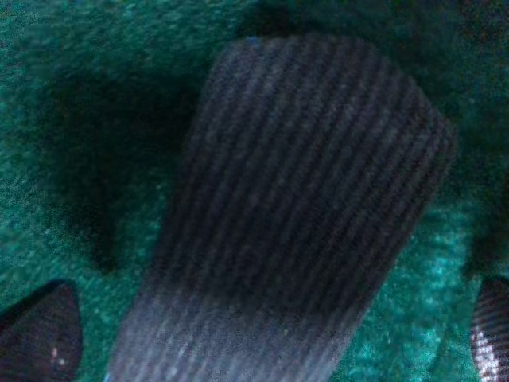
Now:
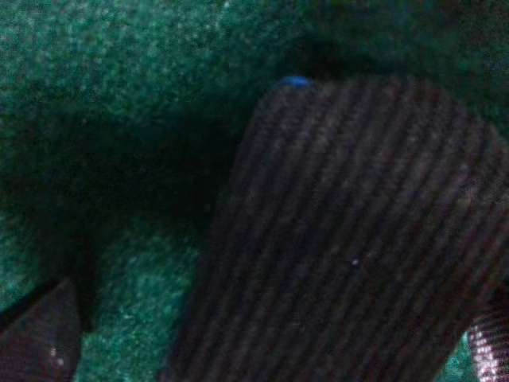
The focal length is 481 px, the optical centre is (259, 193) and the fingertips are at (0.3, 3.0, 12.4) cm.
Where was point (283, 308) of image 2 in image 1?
[238, 234]
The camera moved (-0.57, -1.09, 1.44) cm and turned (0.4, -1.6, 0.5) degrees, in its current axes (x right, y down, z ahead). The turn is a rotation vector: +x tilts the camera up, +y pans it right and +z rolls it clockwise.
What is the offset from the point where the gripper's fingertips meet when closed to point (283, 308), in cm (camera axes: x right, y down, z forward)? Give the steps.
Same point in image 1: (238, 234)
Lens distortion: small
With the camera's turn undone = (238, 234) rotated by (-0.4, 1.6, -0.5) degrees = (252, 237)
Disparity in y = 237 - 308 = -71 px
Pixels from centre = 237 - 193 = 44 px
Depth = (focal length * move down - pixels from centre * move ahead) / disparity = (481 * (-1.09) - 44 * 1.44) / (-71) = (-524.29 - 63.36) / (-71) = -587.65 / (-71) = 8.3 cm
Right of the camera = (x - centre x) * depth / focal length = (283 - 259) * 8.3 / 481 = 0.4 cm
Down from the camera = (y - centre y) * depth / focal length = (308 - 193) * 8.3 / 481 = 2.0 cm
Offset = (right, down, depth) - fingertips = (0.4, 2.0, 8.3) - (0.3, 3.0, 12.4) = (0.1, -1.0, -4.1) cm
Between the fingers? no
